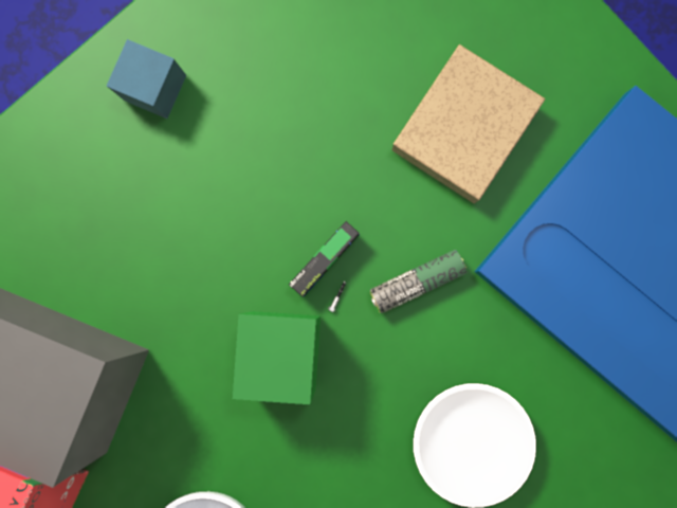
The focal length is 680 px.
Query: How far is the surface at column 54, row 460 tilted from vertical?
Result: 90°
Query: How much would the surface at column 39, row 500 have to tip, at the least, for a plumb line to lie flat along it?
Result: 0°
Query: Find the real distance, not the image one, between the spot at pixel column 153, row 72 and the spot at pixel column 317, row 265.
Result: 16.8 cm
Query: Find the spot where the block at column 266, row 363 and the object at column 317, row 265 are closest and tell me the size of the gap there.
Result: 1.2 cm
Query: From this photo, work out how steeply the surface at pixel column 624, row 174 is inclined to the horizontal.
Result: 0°
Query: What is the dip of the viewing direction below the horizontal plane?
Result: 87°
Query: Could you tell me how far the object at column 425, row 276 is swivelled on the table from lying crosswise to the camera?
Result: 25°
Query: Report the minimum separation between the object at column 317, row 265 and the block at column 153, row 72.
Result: 14.5 cm
